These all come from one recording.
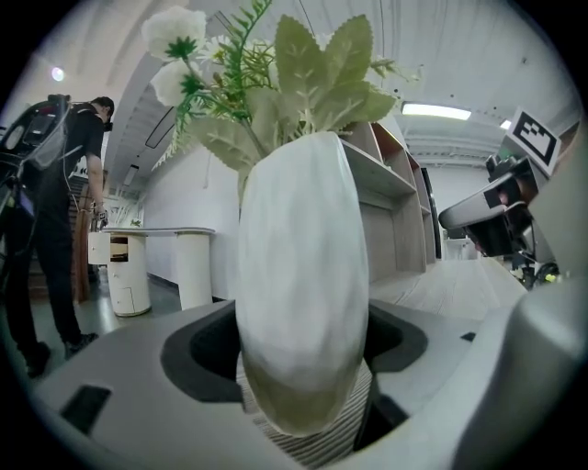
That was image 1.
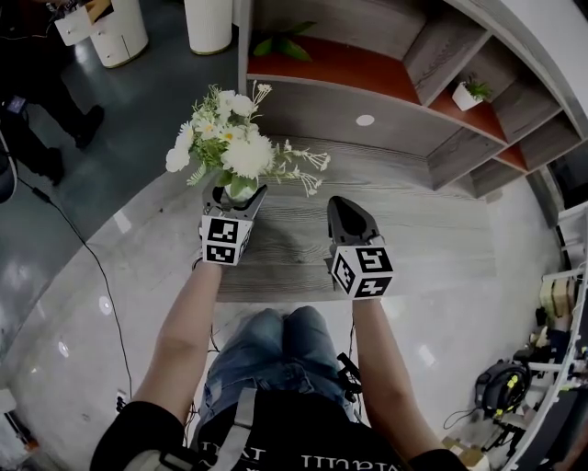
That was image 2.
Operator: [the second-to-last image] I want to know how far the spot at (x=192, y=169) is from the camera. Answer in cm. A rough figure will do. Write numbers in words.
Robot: one hundred fifty-nine centimetres
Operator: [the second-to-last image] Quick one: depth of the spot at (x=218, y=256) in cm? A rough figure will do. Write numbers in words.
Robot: one hundred twenty-one centimetres
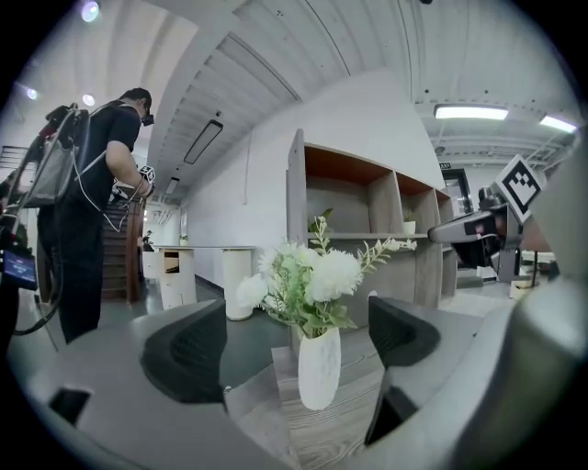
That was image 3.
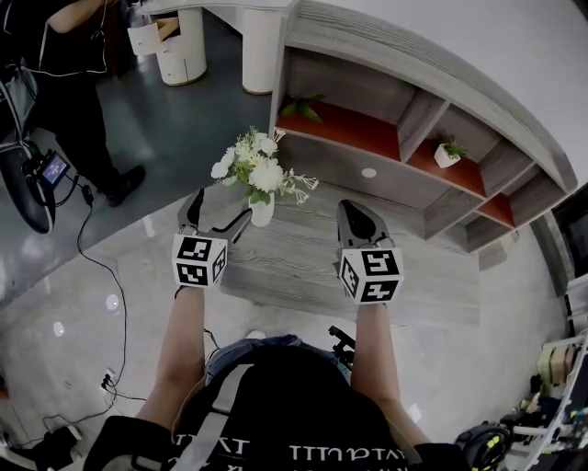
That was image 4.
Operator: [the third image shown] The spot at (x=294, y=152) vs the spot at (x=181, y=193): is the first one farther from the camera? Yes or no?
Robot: no
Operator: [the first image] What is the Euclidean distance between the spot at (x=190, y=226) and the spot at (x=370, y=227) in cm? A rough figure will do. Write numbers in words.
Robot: one hundred eighty-three centimetres
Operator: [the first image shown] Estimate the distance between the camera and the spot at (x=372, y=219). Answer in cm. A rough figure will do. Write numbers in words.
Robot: forty-seven centimetres
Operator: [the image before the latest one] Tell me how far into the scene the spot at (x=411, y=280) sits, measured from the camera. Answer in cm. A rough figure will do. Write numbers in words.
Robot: fifty-three centimetres
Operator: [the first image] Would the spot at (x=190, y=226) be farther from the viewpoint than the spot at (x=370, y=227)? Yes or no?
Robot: yes
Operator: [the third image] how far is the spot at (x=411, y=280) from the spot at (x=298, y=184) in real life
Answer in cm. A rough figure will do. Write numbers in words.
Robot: sixty-eight centimetres
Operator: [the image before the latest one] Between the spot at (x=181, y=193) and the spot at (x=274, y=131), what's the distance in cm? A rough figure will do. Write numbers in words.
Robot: three hundred eighty-eight centimetres
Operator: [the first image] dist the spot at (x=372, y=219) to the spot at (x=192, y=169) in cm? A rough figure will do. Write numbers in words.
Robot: two hundred twenty-three centimetres
